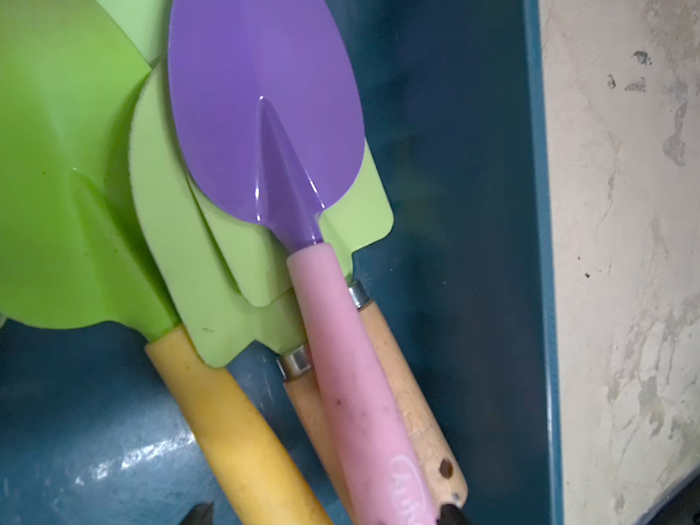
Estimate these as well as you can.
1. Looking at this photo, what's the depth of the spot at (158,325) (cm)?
roughly 12.2cm
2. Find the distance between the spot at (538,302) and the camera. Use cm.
roughly 13.4cm
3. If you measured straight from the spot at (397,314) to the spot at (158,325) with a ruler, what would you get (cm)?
roughly 10.1cm
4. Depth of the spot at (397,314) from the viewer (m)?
roughly 0.183m
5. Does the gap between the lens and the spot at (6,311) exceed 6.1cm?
yes
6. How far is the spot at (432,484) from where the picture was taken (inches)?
roughly 6.0in
